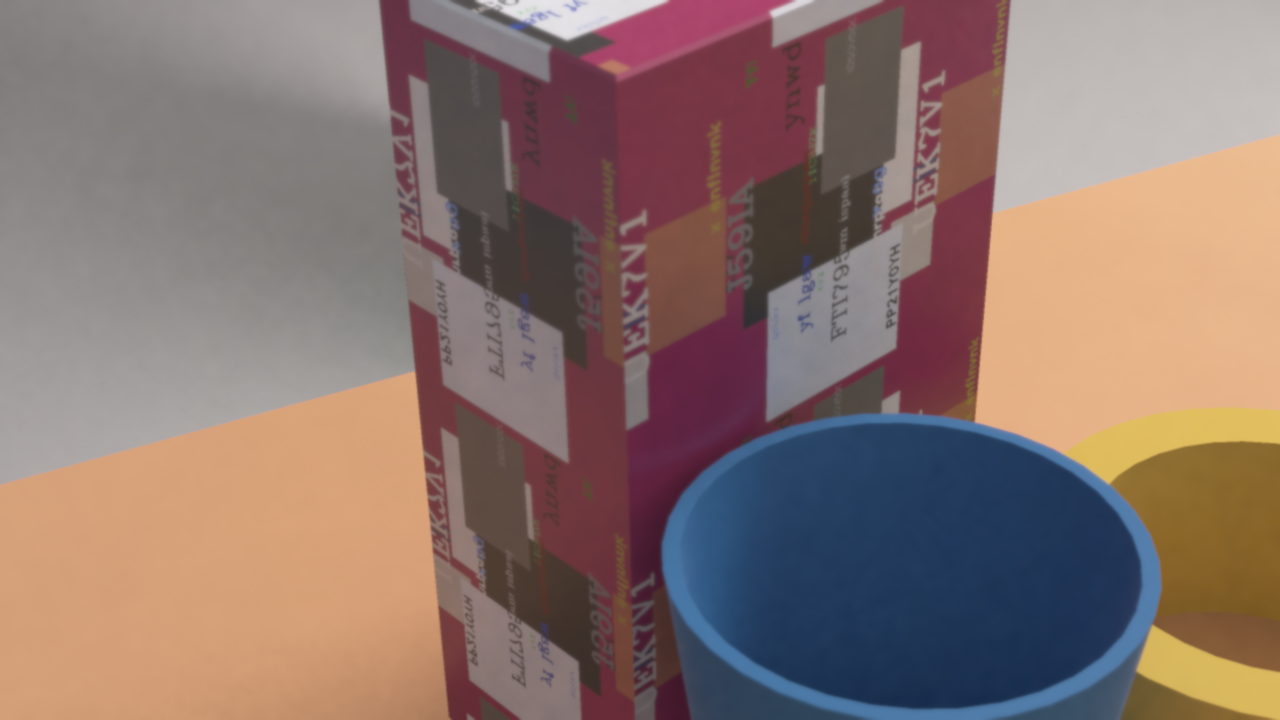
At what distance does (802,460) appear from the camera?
0.366 metres

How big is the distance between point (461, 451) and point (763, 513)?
0.061 m

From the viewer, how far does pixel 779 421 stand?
370 millimetres

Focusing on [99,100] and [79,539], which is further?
[99,100]

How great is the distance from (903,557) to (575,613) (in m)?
0.063

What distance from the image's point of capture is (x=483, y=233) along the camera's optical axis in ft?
1.146

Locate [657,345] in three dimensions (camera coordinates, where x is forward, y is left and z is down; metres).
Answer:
(0.337, -0.003, -0.002)

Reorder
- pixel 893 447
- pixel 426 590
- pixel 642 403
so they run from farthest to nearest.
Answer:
pixel 426 590
pixel 893 447
pixel 642 403

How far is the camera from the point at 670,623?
372mm

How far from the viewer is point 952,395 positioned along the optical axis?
1.344 ft

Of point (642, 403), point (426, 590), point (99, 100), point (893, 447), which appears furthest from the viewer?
point (99, 100)

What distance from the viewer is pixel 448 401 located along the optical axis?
15.02 inches

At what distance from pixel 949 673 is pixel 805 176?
0.343 ft

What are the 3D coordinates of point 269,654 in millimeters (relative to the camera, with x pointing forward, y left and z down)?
(455, 84, 67)

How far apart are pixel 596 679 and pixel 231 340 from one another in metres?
1.524

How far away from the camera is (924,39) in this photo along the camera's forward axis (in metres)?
0.355

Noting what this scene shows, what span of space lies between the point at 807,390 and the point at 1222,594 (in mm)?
141

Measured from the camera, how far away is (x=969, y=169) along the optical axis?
0.382 m

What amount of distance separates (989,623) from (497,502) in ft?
0.315

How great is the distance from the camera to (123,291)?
1.936 m

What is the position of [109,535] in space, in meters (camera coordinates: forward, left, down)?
(0.494, 0.131, 0.043)

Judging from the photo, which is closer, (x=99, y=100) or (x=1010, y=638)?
(x=1010, y=638)

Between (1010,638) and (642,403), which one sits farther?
(1010,638)
